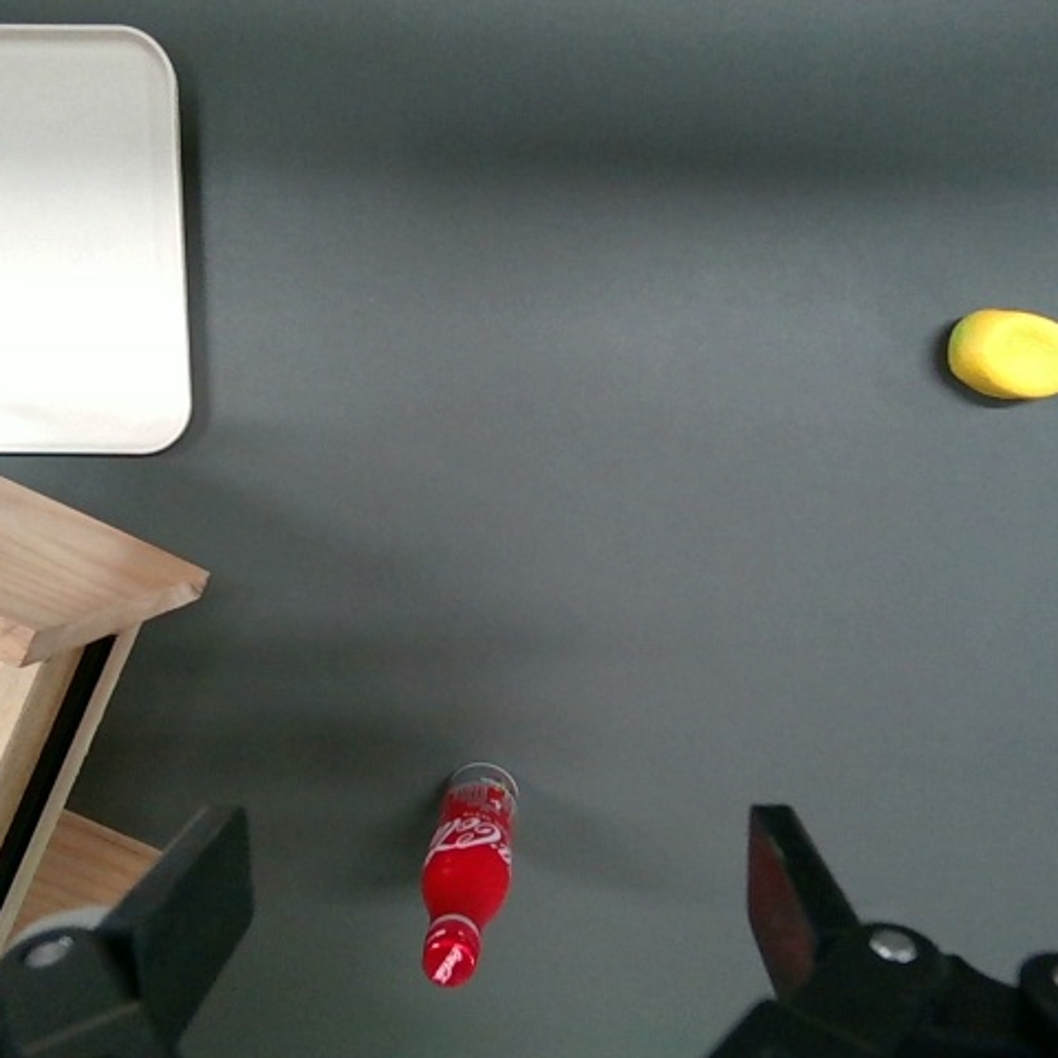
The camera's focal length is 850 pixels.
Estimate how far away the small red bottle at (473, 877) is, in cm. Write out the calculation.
Real size ≈ 4.9 cm
Edges: (426, 864), (507, 887)
Apparent size = √((507 − 426)² + (887 − 864)²) = 84 px
Depth = focal length × real size / apparent size = 850 × 4.9 / 84 = 49.6 cm
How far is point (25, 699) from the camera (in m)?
0.319
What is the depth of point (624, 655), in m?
0.596
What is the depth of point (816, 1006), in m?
0.083
